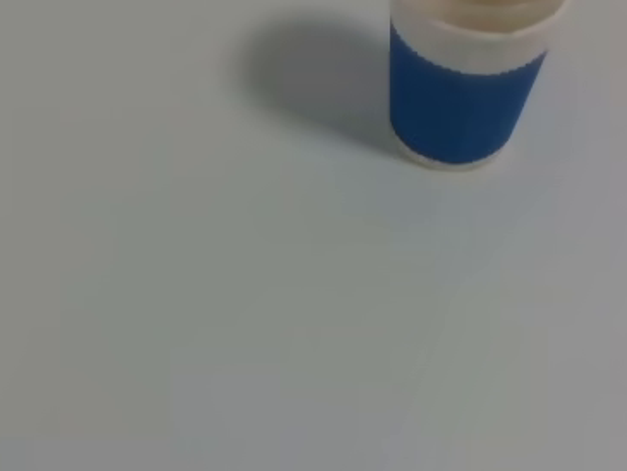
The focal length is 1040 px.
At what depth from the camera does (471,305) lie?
389 mm

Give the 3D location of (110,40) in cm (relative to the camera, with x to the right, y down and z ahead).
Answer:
(-9.2, -8.8, 48.0)

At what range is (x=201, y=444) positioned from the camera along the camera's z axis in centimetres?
34.5

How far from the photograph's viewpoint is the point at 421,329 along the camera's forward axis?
0.381 metres

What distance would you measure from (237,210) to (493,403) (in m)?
0.127

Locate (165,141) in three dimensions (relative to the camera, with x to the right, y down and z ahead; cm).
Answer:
(-6.2, -3.9, 43.9)

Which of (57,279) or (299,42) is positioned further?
(299,42)

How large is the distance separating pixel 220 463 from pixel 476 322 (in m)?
0.110

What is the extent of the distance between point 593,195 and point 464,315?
85mm

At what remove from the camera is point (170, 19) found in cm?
49.0

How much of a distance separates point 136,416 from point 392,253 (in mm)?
119

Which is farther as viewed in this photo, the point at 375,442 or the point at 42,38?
the point at 42,38

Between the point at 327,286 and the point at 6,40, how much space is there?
0.198 metres

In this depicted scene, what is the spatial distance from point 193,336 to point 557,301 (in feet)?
0.448

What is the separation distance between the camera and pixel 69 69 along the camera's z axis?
0.466 m

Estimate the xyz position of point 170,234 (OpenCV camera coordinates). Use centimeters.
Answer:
(-5.6, 0.0, 40.6)

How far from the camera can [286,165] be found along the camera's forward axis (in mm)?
433

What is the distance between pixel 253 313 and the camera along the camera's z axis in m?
0.382

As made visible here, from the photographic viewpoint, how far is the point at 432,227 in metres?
0.414

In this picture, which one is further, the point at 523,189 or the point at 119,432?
the point at 523,189

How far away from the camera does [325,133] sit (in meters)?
0.446
